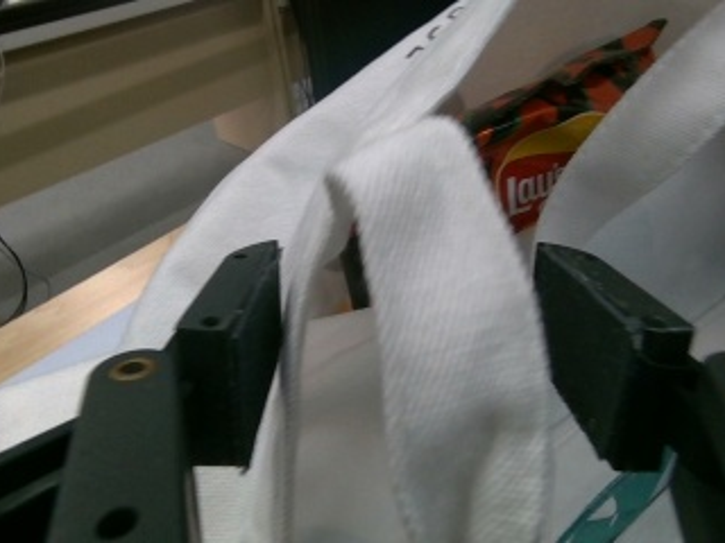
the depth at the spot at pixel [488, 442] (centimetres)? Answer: 7
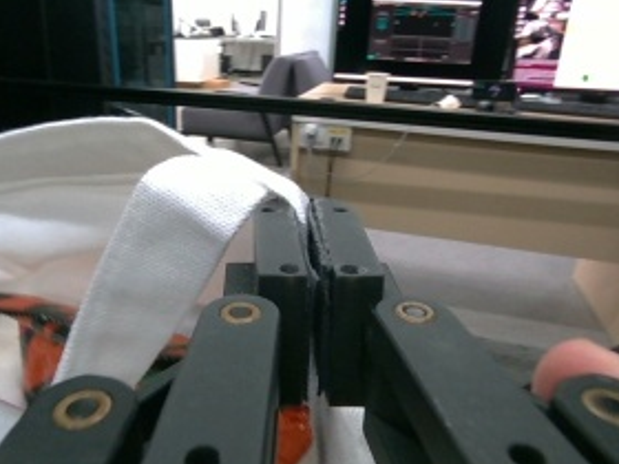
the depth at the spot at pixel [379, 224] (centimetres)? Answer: 170
